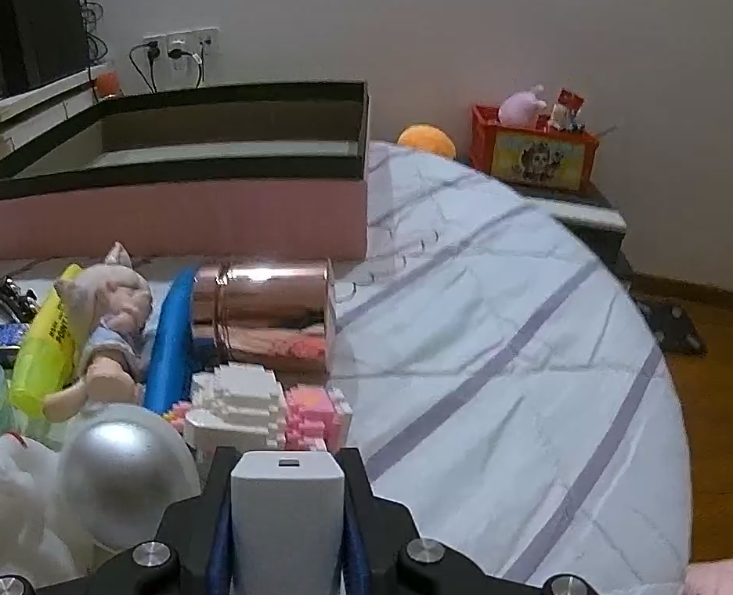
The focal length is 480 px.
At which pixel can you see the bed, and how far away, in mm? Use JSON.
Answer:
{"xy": [489, 370], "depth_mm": 195}

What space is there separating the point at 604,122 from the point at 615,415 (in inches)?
55.95

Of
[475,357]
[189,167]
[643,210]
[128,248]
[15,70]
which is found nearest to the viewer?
[475,357]

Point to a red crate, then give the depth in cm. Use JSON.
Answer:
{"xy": [536, 147], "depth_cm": 116.4}

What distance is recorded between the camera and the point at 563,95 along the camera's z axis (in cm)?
125.3

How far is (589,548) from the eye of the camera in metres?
0.128

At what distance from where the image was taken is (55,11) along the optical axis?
978 mm

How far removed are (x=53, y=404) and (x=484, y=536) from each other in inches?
6.09

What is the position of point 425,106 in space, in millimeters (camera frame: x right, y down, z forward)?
(187, -556, 1335)

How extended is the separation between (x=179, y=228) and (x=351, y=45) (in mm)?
1192

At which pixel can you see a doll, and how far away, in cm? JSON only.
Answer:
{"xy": [110, 323], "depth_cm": 16.4}

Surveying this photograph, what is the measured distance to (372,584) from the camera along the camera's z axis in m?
0.066

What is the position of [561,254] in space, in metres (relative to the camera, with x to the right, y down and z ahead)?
(0.121, -0.028, 0.281)

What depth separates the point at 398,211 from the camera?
0.317m

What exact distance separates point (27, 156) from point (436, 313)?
0.348m

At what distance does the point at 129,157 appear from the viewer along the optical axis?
419 millimetres

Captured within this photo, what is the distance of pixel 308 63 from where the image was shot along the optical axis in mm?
1275

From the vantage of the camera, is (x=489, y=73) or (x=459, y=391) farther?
(x=489, y=73)

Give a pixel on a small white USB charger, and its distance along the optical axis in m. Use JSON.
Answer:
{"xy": [287, 558], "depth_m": 0.081}

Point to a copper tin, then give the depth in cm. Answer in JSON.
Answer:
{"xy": [266, 315], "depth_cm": 17.7}

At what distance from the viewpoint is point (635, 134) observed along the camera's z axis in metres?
1.301

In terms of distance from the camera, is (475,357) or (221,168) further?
(221,168)
